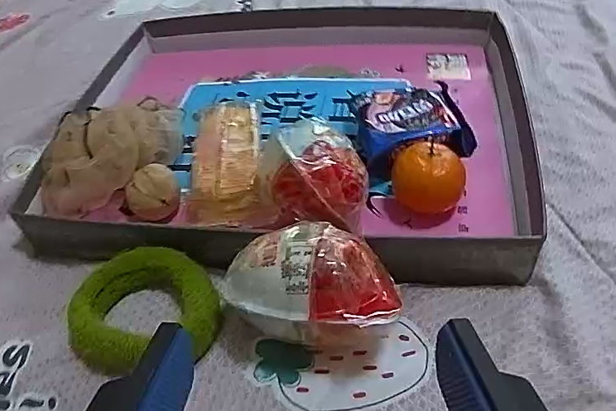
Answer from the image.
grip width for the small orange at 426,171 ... 38 mm
